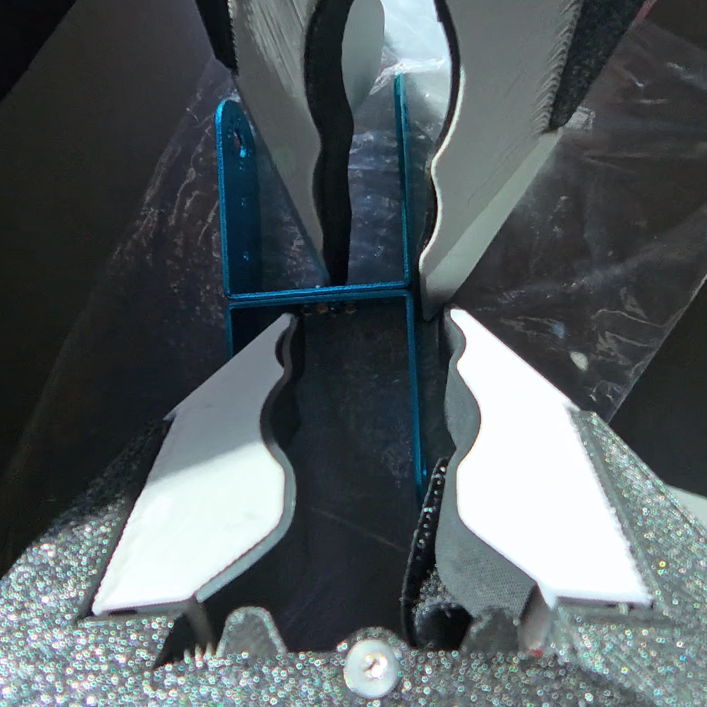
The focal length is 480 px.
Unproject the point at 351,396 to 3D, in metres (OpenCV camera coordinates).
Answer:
(0.000, 0.015, 0.158)

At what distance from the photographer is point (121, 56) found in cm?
18.5

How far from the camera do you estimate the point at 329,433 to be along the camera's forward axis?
16.0 centimetres

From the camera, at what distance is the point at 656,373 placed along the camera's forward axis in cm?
13.6

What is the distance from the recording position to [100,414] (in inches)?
7.24

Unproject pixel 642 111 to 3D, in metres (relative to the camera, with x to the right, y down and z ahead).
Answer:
(0.086, -0.071, 0.138)

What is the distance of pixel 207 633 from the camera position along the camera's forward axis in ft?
0.22

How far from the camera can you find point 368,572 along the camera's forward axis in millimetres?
155

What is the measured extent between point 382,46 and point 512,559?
147 millimetres

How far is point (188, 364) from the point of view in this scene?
0.17 m

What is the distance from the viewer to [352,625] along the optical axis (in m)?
0.16

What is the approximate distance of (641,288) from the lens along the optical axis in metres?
0.14

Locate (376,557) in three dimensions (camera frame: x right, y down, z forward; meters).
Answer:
(0.008, 0.067, 0.155)

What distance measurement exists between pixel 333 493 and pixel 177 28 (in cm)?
17.5

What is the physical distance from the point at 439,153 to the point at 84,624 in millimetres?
101

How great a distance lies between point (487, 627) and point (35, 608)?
57mm

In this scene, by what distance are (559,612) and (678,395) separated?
0.10 metres
